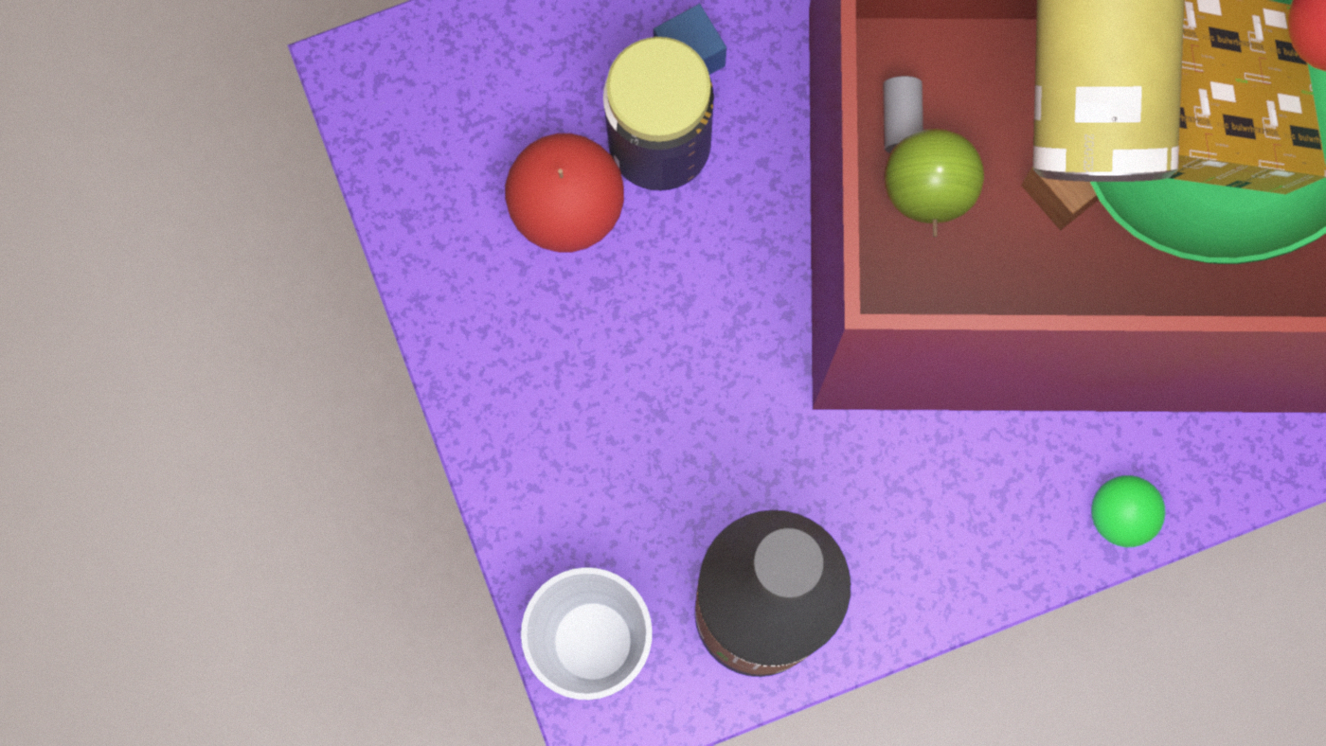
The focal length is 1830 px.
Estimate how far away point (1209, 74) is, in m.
1.012
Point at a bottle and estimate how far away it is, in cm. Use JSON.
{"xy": [770, 593], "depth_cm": 79.9}
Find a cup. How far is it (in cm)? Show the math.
Location: (586, 633)
Edges: (586, 568), (586, 699)
Apparent span = 699 − 568 = 131 px
Real span ≈ 7.2 cm
Distance = focal length × real span ÷ apparent span = 1830 × 7.2 ÷ 131 = 100.6 cm
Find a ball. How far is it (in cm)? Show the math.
Location: (1128, 511)
Edges: (1091, 511), (1165, 511)
Apparent span = 1165 − 1091 = 74 px
Real span ≈ 4.2 cm
Distance = focal length × real span ÷ apparent span = 1830 × 4.2 ÷ 74 = 103.9 cm
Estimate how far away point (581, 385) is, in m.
1.120
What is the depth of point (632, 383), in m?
1.120
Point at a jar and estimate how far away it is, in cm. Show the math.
Location: (659, 113)
Edges: (605, 114), (712, 114)
Apparent span = 712 − 605 = 107 px
Real span ≈ 6.2 cm
Distance = focal length × real span ÷ apparent span = 1830 × 6.2 ÷ 107 = 106.0 cm
